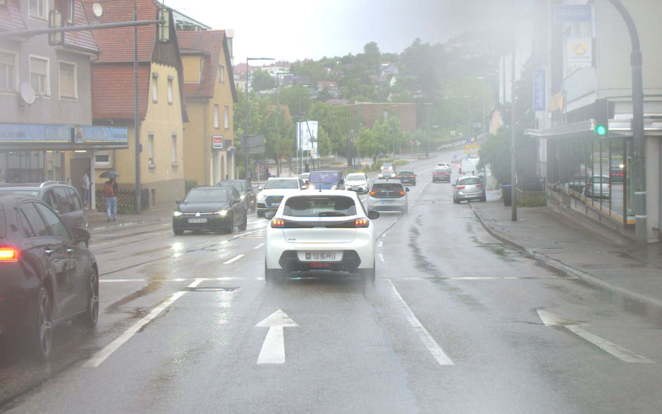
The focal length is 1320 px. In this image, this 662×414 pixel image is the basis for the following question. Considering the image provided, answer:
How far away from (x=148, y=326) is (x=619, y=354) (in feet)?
16.7

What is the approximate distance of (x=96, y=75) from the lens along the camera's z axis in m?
54.3

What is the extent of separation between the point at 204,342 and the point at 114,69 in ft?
174

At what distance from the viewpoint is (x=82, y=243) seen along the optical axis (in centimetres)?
1284

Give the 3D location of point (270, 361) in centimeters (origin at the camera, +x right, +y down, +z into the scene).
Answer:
(-52, 132, 1135)

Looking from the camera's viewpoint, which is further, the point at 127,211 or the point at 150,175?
the point at 150,175

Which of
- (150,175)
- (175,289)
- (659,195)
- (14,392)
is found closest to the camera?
(14,392)

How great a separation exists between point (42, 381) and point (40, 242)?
1.11 meters

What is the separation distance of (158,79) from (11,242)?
5388 cm

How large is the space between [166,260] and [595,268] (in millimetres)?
8636

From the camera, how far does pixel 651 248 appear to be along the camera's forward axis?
2819 centimetres

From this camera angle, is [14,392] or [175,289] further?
[175,289]

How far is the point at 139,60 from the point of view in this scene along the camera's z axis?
6404 centimetres

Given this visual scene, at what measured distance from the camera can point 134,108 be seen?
63.4m

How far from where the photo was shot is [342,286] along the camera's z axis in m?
19.5

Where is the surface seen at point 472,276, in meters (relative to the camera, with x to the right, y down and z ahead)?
(2.33, 1.14, 21.70)

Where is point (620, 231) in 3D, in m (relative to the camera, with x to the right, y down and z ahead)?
(7.49, 0.63, 34.09)

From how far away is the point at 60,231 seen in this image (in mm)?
10632

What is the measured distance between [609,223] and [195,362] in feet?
95.4

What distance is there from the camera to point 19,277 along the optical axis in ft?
34.4

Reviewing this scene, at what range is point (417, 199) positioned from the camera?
56.5m

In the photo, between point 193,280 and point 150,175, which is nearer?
point 193,280

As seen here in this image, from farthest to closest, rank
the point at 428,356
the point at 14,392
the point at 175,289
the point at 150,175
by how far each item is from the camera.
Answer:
1. the point at 150,175
2. the point at 175,289
3. the point at 428,356
4. the point at 14,392
